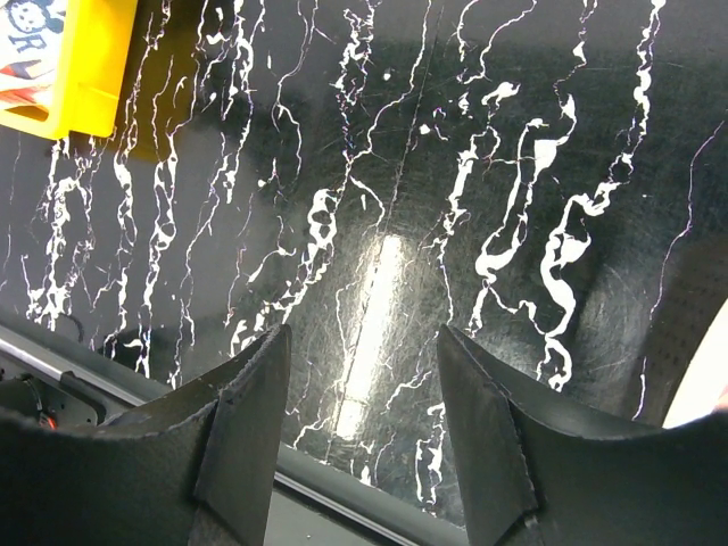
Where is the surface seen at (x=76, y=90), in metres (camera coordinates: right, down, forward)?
(-0.243, -0.156, 0.366)

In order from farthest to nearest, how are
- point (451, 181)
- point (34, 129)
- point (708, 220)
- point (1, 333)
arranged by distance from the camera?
point (1, 333) → point (34, 129) → point (451, 181) → point (708, 220)

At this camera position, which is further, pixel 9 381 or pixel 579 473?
pixel 9 381

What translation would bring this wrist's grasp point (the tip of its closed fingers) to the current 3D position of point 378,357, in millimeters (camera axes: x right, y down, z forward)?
(9, 38, 171)

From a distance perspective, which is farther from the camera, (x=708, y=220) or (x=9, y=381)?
(x=9, y=381)

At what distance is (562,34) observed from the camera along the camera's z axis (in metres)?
0.269

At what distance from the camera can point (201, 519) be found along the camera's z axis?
0.071m

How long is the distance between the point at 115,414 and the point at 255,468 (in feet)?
1.307

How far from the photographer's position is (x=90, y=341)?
1.435 ft

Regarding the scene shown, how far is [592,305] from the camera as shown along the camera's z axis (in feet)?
0.874

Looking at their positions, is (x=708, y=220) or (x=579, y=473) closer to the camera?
(x=579, y=473)

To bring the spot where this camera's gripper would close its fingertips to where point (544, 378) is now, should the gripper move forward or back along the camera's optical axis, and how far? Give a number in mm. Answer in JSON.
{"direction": "forward", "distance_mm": 129}

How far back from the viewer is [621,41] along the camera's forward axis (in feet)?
0.843

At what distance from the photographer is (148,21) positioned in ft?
1.302

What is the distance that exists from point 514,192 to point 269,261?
19.0 centimetres

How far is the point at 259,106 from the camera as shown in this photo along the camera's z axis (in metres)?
0.354

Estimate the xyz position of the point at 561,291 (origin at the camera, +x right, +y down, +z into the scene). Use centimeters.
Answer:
(11.8, 0.8, 27.3)

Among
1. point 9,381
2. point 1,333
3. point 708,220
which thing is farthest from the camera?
point 1,333

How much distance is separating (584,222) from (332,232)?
16.9 cm

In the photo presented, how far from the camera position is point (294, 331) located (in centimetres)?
34.7

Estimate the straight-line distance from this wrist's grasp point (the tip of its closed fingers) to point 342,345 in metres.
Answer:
0.185

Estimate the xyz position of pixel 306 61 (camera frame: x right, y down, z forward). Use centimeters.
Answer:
(-4.7, -16.4, 33.6)

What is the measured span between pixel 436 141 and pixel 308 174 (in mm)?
99

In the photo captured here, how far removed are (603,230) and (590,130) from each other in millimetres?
60

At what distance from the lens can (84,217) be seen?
43.5cm

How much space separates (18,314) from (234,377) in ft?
1.706

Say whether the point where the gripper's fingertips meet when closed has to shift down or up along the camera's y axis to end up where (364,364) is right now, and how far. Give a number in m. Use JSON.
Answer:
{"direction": "down", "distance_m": 0.044}
